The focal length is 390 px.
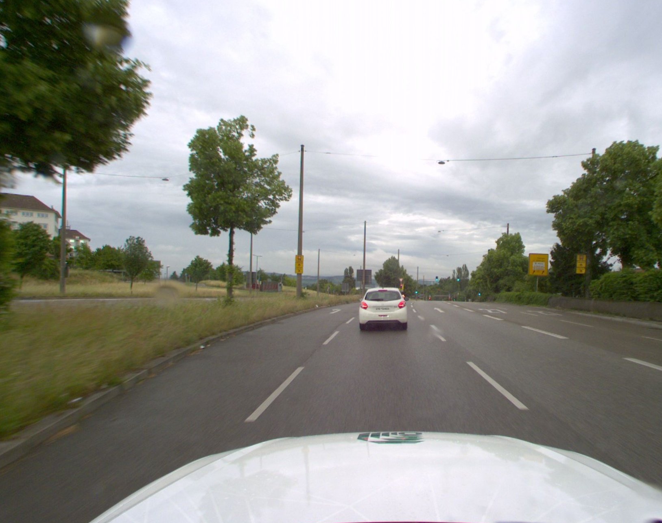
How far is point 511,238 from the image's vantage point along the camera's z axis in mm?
51408

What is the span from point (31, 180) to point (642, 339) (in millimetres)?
15671

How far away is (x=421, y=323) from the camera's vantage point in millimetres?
15385

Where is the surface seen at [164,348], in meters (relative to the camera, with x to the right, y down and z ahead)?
(-3.46, 1.86, 8.92)

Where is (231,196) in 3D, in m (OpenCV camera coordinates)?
(-4.20, -2.75, 18.20)

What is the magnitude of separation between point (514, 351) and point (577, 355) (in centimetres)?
131

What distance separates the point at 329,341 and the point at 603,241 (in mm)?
25564

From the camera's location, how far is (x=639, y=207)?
21.8 m

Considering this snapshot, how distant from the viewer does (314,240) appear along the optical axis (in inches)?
1202

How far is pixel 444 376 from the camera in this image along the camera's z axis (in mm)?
6225

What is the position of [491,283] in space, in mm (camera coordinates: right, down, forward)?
(22400, 3042, 52111)

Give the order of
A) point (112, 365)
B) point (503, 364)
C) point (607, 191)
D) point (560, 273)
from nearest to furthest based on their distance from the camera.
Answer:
point (112, 365) < point (503, 364) < point (607, 191) < point (560, 273)

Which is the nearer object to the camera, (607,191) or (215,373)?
(215,373)

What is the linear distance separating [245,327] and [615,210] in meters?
22.2

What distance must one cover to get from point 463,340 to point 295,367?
5.11m

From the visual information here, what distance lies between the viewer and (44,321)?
9480 millimetres

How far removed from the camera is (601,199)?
23029 millimetres

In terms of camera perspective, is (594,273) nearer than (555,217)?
No

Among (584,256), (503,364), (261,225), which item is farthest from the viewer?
(584,256)

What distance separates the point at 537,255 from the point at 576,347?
2844 cm

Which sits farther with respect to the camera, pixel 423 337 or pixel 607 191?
pixel 607 191

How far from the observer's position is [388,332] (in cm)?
1274

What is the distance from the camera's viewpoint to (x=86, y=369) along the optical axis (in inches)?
223
